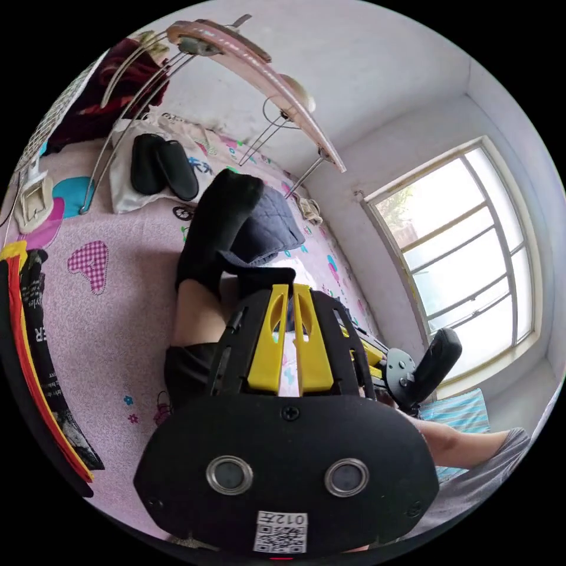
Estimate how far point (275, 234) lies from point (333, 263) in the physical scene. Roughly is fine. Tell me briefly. Around 0.8 m.
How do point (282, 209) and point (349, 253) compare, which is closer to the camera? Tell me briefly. point (282, 209)
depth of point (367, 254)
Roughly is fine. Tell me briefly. Around 1.5 m.
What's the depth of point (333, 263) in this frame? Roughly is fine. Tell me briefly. Looks like 1.2 m.
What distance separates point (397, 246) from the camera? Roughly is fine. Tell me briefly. Maybe 1.4 m.
